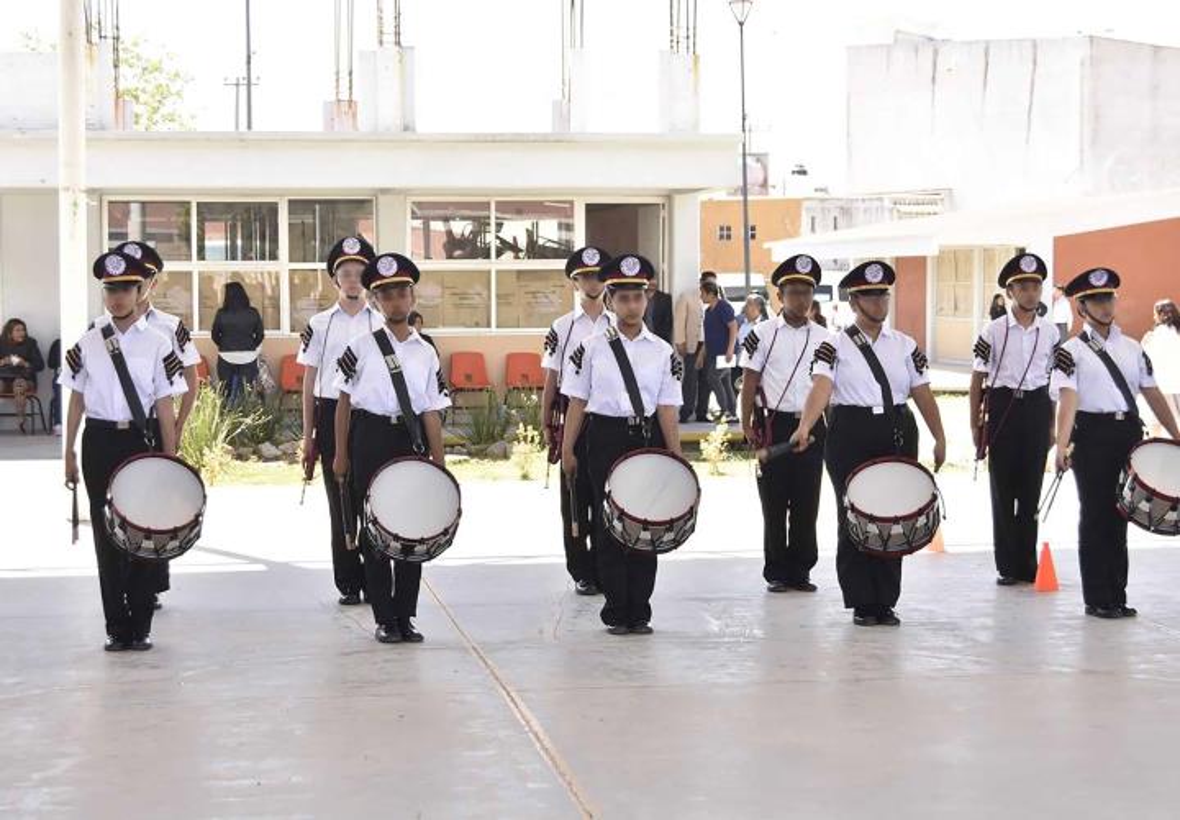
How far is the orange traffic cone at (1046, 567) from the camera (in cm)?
1110.9
